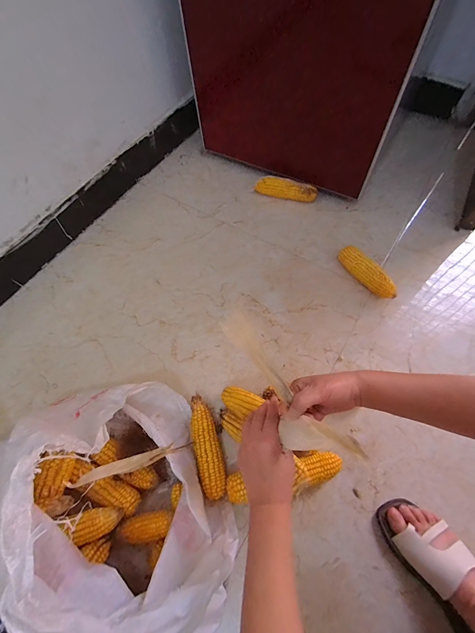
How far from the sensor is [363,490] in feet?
1.775

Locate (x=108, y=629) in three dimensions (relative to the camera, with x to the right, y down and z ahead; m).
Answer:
(-0.151, 0.366, 0.336)

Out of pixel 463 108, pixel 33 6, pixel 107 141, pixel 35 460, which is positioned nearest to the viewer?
pixel 35 460

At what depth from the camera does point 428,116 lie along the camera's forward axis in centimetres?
102.8

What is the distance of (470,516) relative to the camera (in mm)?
513

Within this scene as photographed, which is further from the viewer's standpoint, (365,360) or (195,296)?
(195,296)

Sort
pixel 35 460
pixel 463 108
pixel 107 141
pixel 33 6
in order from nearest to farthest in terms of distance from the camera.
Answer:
1. pixel 35 460
2. pixel 33 6
3. pixel 107 141
4. pixel 463 108

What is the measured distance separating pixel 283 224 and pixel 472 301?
184.4cm

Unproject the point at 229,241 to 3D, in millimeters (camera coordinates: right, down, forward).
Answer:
(-22, -211, 812)

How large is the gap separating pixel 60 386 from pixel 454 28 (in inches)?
55.33

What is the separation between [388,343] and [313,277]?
238 millimetres

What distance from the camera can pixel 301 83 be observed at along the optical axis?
698 mm

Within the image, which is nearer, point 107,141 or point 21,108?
point 21,108

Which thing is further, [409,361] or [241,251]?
[241,251]

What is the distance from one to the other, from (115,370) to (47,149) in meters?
0.558

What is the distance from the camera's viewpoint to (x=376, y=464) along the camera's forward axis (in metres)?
0.555

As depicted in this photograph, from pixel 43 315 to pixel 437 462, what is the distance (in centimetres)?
95.7

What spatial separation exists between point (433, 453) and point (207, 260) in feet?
2.227

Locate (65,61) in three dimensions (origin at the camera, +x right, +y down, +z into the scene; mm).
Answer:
(-399, -591, 666)

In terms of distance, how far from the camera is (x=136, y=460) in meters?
0.470

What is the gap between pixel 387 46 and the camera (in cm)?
54.3

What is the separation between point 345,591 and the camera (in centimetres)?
46.6

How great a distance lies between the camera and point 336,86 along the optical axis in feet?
2.147
